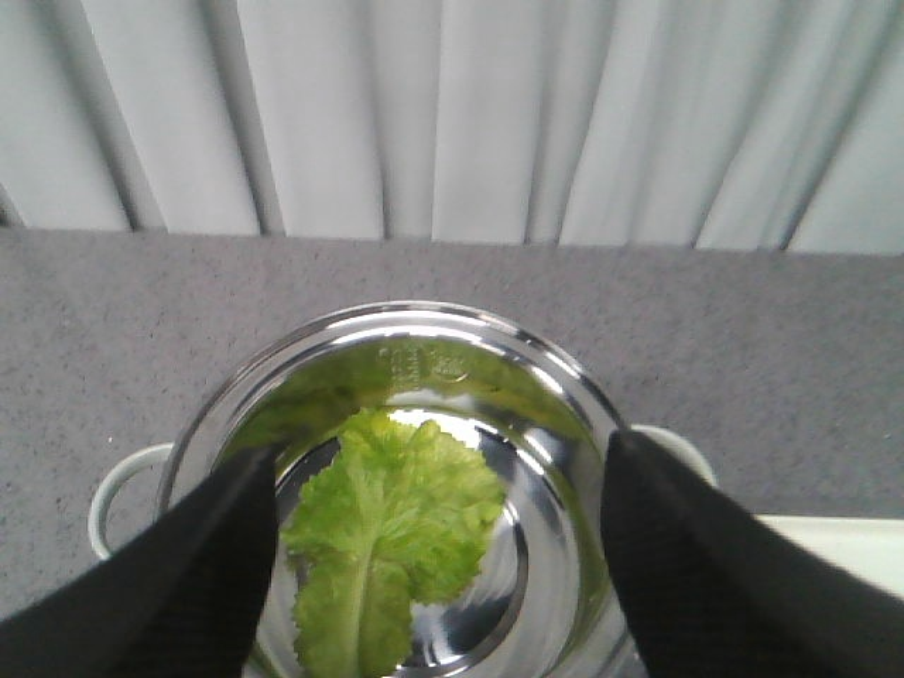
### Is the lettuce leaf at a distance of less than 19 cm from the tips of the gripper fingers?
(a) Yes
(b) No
(b)

